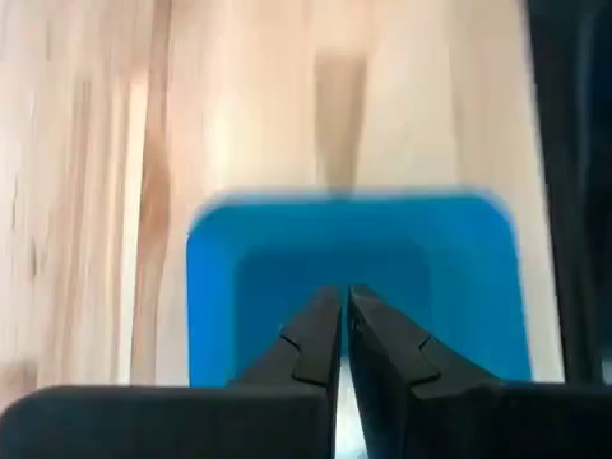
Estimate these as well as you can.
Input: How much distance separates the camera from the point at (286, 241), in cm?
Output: 21.9
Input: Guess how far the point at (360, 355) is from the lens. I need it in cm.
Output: 8.5
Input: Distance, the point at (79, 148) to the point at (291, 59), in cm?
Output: 12.7
